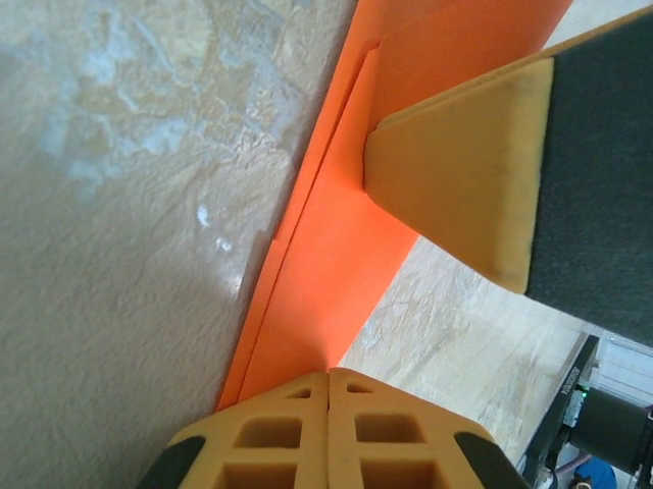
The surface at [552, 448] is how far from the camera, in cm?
The depth is 36.6 centimeters.
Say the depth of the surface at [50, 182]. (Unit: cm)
4.7 centimeters, roughly.
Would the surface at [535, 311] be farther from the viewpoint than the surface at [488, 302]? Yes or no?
Yes
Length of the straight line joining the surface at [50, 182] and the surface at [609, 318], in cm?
My estimate is 8.0 centimeters.
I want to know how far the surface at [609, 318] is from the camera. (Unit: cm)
Maybe 6.0 centimeters.
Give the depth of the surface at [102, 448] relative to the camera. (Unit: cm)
Around 6.0 centimeters.
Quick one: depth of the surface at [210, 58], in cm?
Somewhere near 5.8 centimeters.
